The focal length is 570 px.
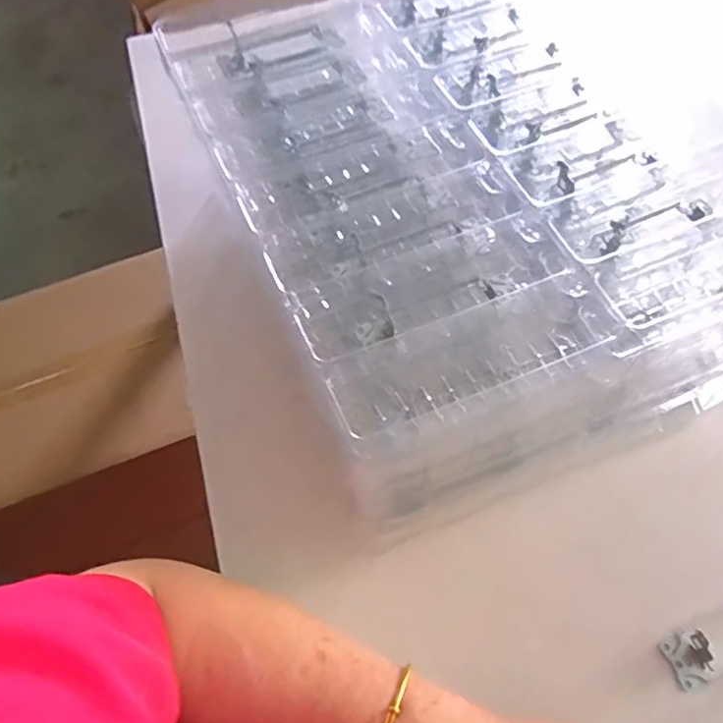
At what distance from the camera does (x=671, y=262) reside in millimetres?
377

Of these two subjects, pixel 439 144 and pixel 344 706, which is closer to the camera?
pixel 344 706

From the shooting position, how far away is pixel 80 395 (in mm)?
832

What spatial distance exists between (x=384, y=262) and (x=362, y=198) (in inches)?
2.30

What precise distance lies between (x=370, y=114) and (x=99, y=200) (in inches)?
62.68

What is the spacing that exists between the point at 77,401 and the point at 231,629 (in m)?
0.605

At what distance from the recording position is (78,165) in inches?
69.91

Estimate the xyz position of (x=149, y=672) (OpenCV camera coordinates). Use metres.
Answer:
(-0.108, 0.160, 0.277)

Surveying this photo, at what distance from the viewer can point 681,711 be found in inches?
12.94

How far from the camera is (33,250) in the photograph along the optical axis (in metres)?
1.853

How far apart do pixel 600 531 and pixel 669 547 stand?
0.049 m

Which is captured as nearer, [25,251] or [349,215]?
[349,215]

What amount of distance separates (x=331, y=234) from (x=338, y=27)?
9.23 inches

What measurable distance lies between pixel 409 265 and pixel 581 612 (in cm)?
26.2

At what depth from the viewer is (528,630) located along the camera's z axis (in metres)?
0.361

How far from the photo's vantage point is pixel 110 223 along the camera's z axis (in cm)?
187.8

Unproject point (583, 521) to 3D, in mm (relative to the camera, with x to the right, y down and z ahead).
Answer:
(163, 118, 397)

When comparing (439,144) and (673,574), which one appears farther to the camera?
(439,144)

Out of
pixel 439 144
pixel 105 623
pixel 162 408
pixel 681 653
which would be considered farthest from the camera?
pixel 162 408

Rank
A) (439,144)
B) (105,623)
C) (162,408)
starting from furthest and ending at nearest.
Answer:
1. (162,408)
2. (439,144)
3. (105,623)

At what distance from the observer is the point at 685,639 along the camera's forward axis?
34.9cm

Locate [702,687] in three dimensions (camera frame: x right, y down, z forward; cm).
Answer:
(22.5, 21.4, 33.5)

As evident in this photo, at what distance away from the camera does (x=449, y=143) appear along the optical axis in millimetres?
450
